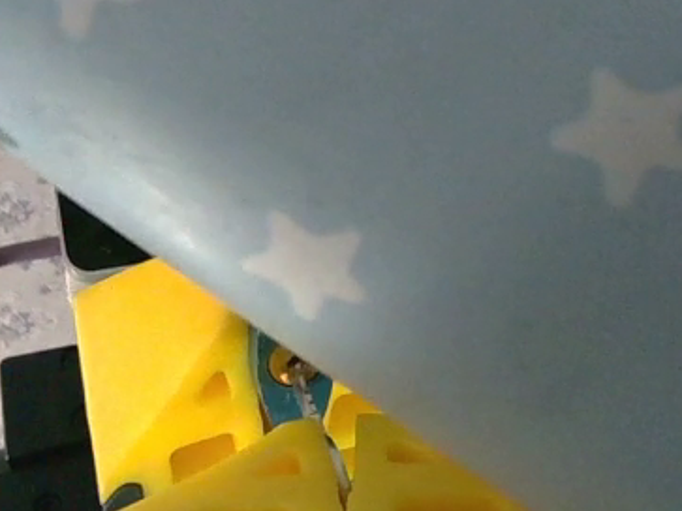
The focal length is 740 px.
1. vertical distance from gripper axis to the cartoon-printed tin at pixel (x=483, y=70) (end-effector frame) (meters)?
up by 0.060
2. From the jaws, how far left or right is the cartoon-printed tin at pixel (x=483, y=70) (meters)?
right by 0.007
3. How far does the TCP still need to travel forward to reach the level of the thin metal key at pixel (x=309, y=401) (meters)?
0.013
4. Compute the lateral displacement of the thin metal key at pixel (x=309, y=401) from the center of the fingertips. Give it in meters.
left by 0.005
